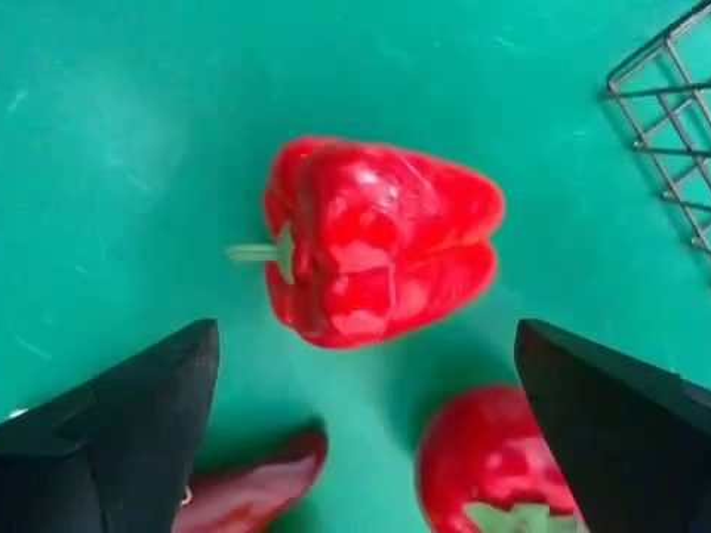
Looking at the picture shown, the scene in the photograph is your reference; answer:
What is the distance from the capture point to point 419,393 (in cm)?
21.8

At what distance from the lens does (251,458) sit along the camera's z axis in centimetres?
21.2

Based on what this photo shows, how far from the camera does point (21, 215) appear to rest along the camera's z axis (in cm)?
18.0

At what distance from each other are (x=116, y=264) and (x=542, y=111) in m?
0.184

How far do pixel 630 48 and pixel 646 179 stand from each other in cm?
5.5

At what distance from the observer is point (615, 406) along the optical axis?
0.078m

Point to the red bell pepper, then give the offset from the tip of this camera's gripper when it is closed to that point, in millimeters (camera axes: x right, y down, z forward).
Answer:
(372,242), offset (-1, -25, 25)

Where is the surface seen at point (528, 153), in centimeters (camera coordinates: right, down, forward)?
(7.2, -4.7, 20.5)

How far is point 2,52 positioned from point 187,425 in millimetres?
167

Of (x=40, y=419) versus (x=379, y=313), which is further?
(x=379, y=313)

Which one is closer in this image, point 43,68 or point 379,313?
point 379,313

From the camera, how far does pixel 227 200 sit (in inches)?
7.51

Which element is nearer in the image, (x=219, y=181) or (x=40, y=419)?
(x=40, y=419)

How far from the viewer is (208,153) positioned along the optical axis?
186 mm

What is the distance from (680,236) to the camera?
0.222 metres

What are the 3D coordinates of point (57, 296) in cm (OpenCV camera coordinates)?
(-12.0, 1.2, 18.8)

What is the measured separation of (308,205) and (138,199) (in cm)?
8.9

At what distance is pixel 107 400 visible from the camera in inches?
2.63
